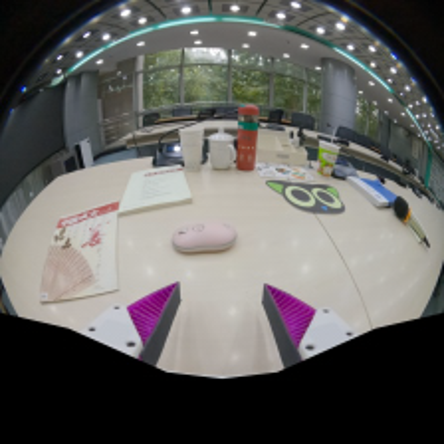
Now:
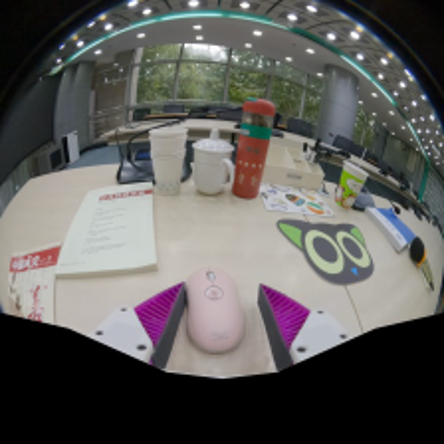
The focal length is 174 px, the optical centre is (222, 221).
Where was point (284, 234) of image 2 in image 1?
[270, 187]
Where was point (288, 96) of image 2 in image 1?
[292, 91]
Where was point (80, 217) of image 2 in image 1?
[132, 185]
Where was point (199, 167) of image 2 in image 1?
[213, 151]
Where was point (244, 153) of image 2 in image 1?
[242, 141]
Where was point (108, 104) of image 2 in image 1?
[116, 111]
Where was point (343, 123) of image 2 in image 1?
[345, 114]
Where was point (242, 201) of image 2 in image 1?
[244, 172]
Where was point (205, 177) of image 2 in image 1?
[217, 157]
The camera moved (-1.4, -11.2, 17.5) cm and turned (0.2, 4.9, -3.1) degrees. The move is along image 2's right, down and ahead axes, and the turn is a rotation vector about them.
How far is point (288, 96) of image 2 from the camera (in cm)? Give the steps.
In image 1: (292, 91)
Lens distortion: too large to triangulate
Depth ≈ 412.0 cm
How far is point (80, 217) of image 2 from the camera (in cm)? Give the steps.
In image 1: (132, 185)
Lens distortion: too large to triangulate
Depth ≈ 25.8 cm
